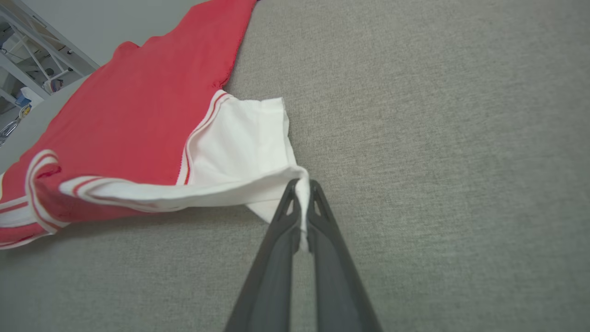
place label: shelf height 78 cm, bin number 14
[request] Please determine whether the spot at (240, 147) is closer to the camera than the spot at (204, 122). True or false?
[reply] true
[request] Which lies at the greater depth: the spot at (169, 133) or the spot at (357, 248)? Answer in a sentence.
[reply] I think the spot at (169, 133).
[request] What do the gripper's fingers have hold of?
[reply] A white part of the fabric
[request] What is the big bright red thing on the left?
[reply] A piece of fabric, possibly a garment
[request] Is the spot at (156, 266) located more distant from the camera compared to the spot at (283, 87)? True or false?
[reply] false
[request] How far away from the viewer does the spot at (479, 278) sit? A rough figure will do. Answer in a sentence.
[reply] I'd say 4 inches.
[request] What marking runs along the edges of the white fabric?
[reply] Red stripes
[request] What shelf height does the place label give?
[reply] 78 cm
